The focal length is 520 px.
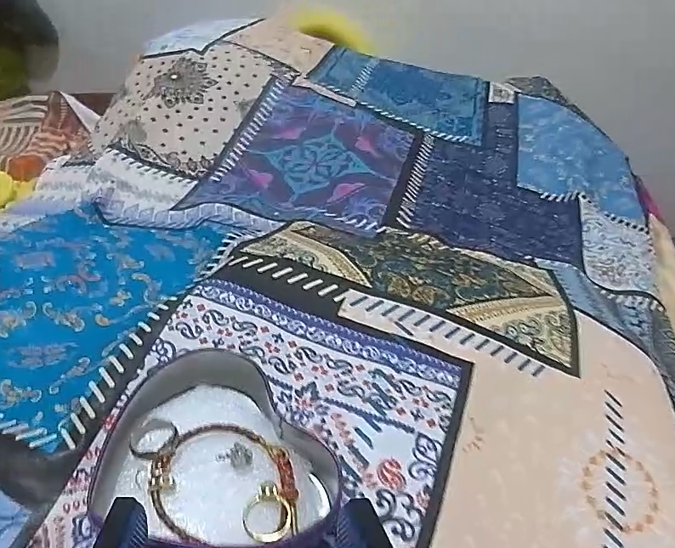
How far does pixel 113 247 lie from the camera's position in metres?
0.375

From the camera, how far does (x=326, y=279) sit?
0.336 metres

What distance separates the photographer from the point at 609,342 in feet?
1.158

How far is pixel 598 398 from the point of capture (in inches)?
11.83

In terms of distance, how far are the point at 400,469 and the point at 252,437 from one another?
3.04 inches

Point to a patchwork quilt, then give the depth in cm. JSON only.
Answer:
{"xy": [49, 324], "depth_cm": 29.0}

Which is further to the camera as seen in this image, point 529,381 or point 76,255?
point 76,255

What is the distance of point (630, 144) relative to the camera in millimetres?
1342

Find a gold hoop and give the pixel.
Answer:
(268, 513)

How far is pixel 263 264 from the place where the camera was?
334 millimetres

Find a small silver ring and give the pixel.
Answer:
(153, 438)

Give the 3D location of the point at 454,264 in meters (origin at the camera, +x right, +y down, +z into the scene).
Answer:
(0.091, -0.010, 0.406)

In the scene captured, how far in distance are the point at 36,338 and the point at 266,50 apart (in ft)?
1.870

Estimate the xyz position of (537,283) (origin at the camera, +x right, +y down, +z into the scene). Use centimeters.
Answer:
(16.9, 0.1, 42.1)

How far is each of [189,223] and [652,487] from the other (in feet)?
1.345

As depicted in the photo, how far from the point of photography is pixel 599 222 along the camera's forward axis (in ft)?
1.851

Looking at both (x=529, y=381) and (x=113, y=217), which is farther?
(x=113, y=217)

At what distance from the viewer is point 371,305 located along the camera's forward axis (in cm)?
32.5

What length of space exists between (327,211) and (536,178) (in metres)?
0.296

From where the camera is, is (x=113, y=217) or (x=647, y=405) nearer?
(x=647, y=405)
